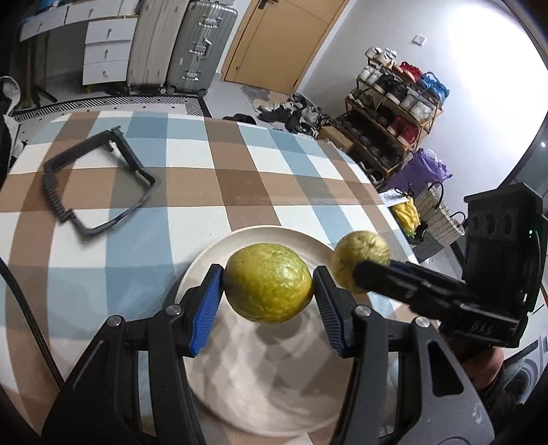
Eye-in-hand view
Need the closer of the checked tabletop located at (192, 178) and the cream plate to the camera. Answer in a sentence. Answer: The closer one is the cream plate.
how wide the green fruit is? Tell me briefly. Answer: Around 4.7 cm across.
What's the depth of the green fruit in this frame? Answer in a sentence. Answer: It's roughly 9.5 cm from the lens.
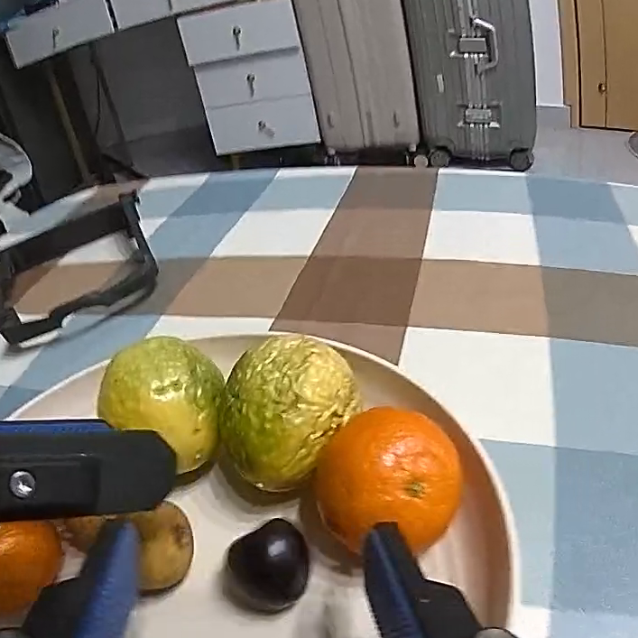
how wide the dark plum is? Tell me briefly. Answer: Around 2.4 cm across.
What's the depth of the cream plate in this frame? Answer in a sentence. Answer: It's roughly 13.9 cm from the lens.
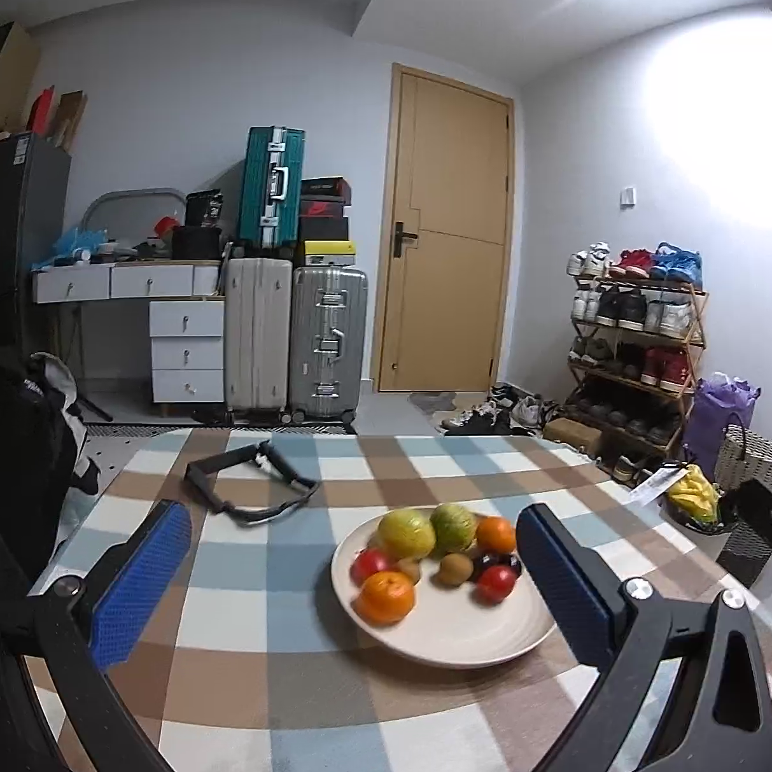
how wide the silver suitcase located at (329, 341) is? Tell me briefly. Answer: Around 34.0 cm across.
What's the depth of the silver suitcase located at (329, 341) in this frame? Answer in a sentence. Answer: It's roughly 179.4 cm from the lens.
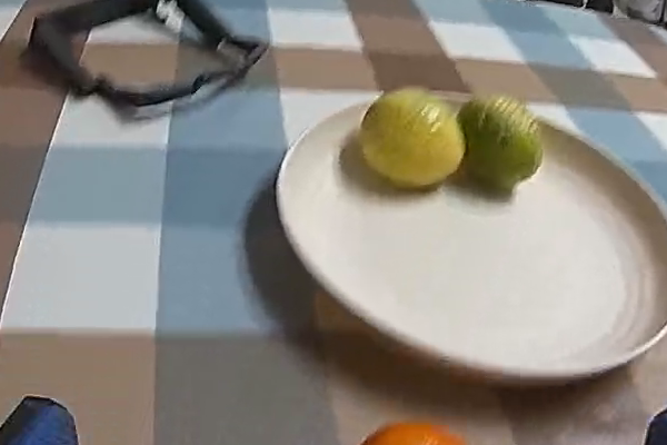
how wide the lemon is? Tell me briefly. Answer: Around 5.4 cm across.
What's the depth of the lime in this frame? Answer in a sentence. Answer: It's roughly 34.6 cm from the lens.
